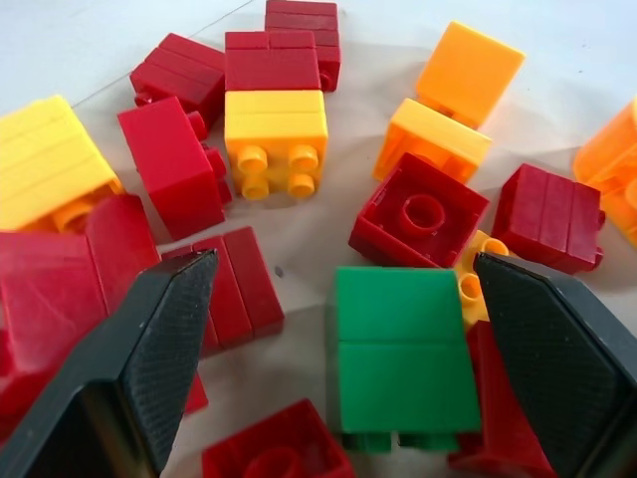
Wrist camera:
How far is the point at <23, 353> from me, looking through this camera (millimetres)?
78 mm
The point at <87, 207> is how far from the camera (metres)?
0.117 m
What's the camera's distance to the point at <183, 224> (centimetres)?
13.3 cm
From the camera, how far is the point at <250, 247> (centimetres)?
12.1 cm
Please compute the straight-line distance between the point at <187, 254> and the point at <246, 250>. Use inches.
1.1 in
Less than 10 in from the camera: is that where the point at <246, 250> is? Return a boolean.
True
